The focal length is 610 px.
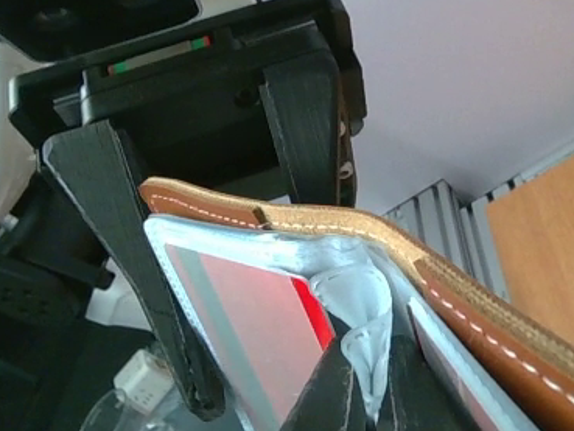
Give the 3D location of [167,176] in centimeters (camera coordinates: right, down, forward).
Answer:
(-3.7, -1.3, 19.9)

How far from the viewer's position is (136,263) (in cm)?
16.0

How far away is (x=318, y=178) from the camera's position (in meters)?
0.162

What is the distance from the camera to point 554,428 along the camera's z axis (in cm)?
7.4

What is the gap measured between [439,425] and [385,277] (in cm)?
3.6

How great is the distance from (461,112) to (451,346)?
2.125ft

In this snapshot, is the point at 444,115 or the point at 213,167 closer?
the point at 213,167

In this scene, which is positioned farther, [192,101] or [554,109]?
[554,109]

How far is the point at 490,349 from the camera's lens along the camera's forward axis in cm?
8.1

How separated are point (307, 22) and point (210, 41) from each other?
0.030m

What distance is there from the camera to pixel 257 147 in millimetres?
201

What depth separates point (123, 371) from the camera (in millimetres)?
933

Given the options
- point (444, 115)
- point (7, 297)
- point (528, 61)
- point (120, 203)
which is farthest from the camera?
point (444, 115)

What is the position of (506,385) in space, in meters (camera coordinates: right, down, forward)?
(0.029, 0.023, 0.081)

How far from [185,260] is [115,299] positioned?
0.302 metres

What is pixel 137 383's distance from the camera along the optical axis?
90.4 cm

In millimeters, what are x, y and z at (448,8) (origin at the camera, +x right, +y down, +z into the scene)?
(167, -214, 603)

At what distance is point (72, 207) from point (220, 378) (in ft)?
0.978

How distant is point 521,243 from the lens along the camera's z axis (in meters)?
0.615

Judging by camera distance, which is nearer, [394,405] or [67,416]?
[394,405]

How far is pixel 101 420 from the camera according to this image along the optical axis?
0.843m

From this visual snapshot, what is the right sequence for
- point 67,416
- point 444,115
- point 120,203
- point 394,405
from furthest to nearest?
point 67,416
point 444,115
point 120,203
point 394,405

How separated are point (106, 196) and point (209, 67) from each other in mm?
44
